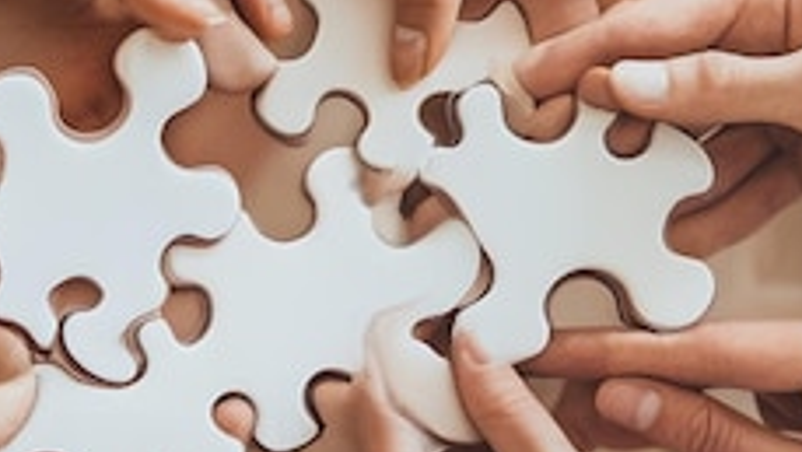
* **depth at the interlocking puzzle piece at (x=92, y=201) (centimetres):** 68.0
